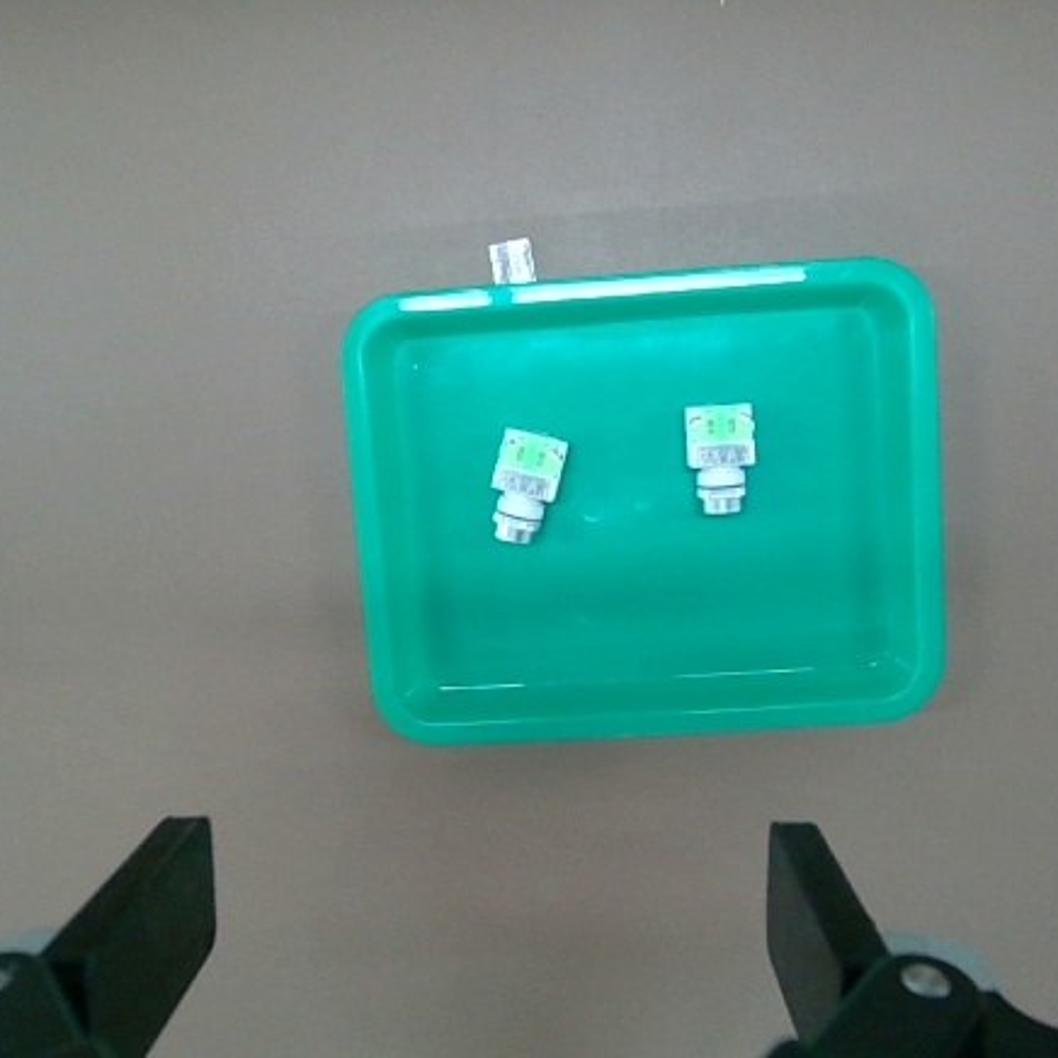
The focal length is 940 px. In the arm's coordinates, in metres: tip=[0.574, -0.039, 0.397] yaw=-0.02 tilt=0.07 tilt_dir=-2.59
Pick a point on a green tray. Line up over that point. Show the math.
Green tray: at (651, 615)
Where the gripper would land: (579, 504)
Gap right in the image ≈ 0.042 m
Gap up in the image ≈ -0.067 m
Image right, in the arm's axes = (cos(yaw), sin(yaw)) = (cos(-0.02), sin(-0.02)) = (1.000, -0.020)
Image up, in the arm's axes = (-sin(yaw), cos(yaw)) = (0.020, 1.000)
Move = gap right * image right + gap up * image up = 0.042 * (1.000, -0.020) + (-0.067) * (0.020, 1.000) = (0.041, -0.068) m
New position = tip + move = (0.574, -0.039) + (0.041, -0.068) = (0.615, -0.107) m
Distance to move = sqrt(0.041^2 + (-0.068)^2) = 0.079 m
Already lined up (within 0.02 m)? 0.079 >= 0.02, so no
